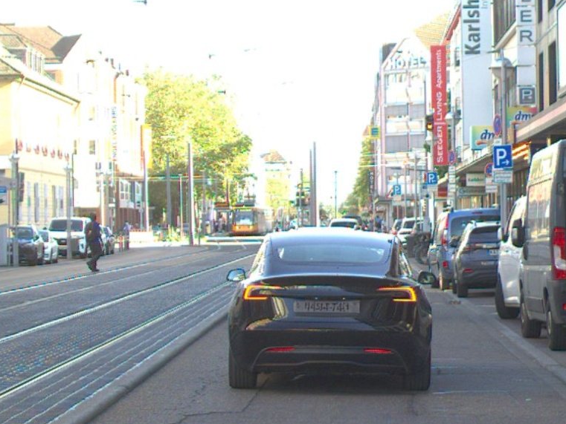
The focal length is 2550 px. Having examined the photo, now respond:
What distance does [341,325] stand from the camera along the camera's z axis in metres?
21.9

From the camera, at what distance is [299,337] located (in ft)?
72.2

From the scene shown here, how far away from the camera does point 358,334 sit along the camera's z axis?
22.0 meters

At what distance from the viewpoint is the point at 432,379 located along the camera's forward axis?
22.6 metres

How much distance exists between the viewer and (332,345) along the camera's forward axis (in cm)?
2198

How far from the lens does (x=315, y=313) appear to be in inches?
864

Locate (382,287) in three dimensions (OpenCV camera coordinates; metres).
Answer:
(0.87, 0.65, 22.10)

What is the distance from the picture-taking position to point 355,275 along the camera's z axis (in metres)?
21.9

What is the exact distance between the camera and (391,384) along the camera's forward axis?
2246cm

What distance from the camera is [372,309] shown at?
22051 mm

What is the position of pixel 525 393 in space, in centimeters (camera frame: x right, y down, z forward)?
(211, 158, 2211)
